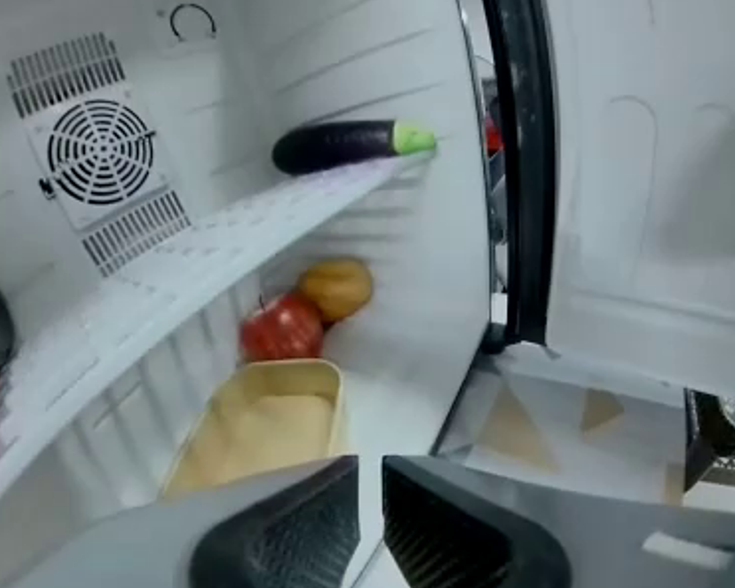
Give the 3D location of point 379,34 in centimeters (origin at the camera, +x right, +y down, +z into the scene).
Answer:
(0.9, -20.2, 19.3)

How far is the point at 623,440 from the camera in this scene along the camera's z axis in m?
0.20

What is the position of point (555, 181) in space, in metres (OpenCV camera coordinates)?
(0.136, -0.083, 0.191)

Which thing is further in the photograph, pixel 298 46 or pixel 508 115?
pixel 298 46

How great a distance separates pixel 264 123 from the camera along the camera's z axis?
0.28 m

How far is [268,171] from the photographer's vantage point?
0.29 meters

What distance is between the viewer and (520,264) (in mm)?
246

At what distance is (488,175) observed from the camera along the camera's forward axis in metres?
0.23

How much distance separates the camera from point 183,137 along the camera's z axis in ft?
0.73

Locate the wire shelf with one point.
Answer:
(193, 254)

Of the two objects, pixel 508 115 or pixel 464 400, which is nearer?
pixel 508 115

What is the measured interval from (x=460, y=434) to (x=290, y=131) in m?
0.33

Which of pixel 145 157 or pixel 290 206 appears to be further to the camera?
pixel 145 157

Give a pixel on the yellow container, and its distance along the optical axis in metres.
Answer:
(264, 424), 0.243 metres

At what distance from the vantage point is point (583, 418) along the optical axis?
234 mm

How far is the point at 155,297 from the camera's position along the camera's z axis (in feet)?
0.34

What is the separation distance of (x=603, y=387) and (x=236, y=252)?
344 mm

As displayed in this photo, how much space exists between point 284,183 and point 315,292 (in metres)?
0.12

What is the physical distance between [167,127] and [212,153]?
48 millimetres

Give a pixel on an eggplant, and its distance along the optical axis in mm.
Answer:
(351, 141), 233 mm
